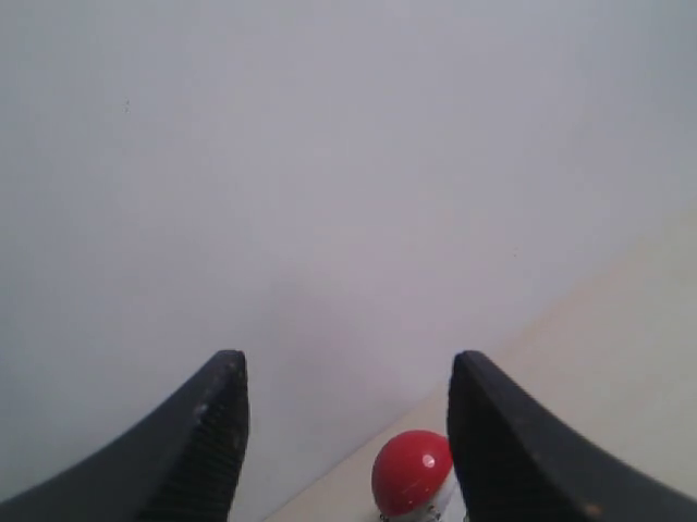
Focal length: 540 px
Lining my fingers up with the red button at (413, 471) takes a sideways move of 0.060 m to the right.
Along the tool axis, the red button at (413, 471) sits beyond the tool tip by 0.261 m.
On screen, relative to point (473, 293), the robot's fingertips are lower.
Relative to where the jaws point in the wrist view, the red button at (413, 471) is 0.273 m down.
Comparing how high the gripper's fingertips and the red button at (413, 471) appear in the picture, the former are higher.
